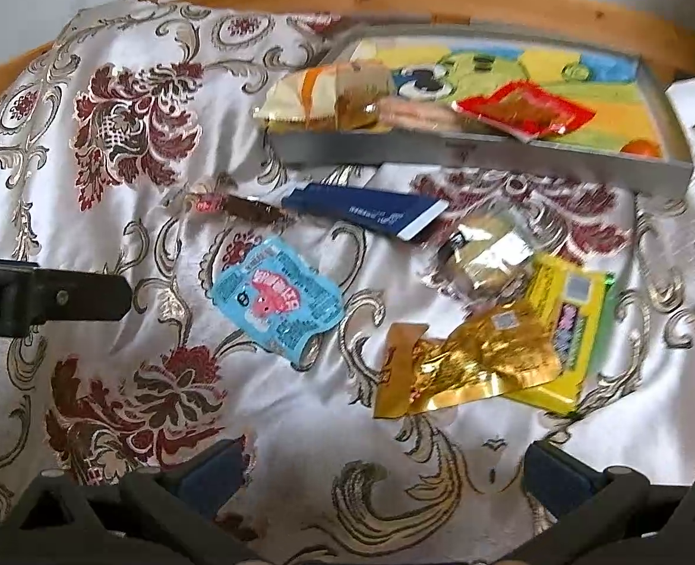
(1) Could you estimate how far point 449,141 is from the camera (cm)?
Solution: It's about 31 centimeters away.
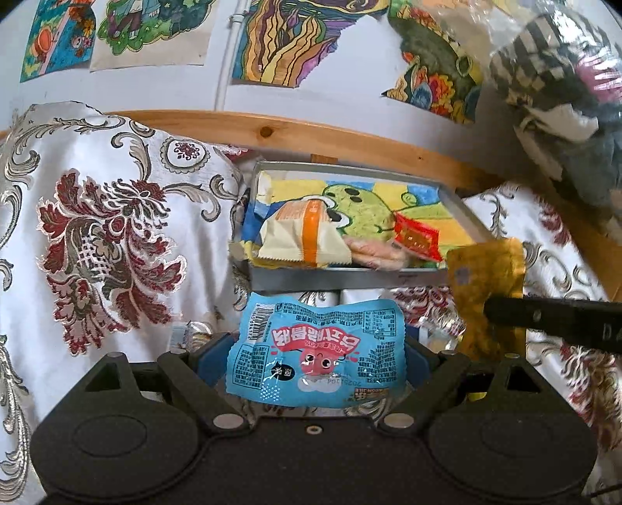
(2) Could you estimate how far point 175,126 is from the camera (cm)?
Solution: It's about 40 centimeters away.
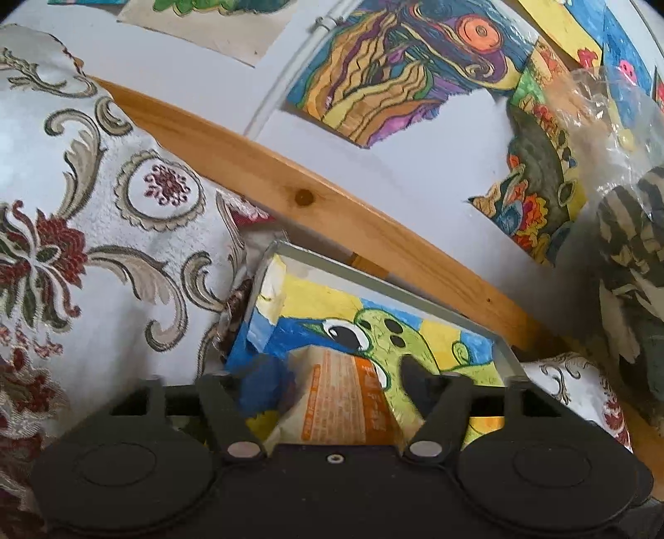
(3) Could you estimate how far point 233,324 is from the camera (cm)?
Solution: It's about 20 centimeters away.
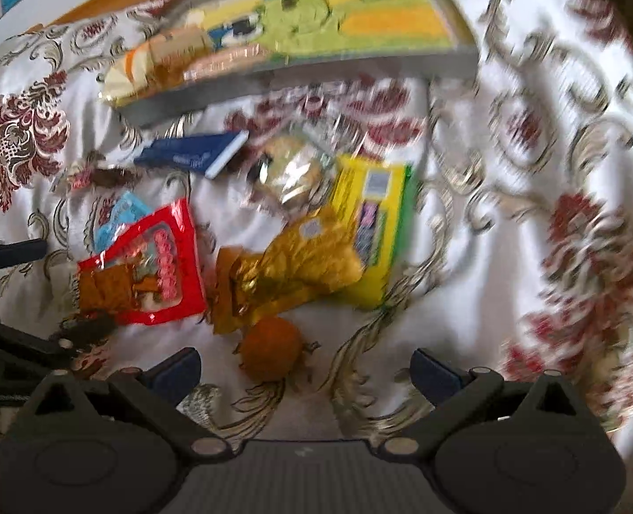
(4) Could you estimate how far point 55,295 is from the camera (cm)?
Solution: It's about 23 centimeters away.
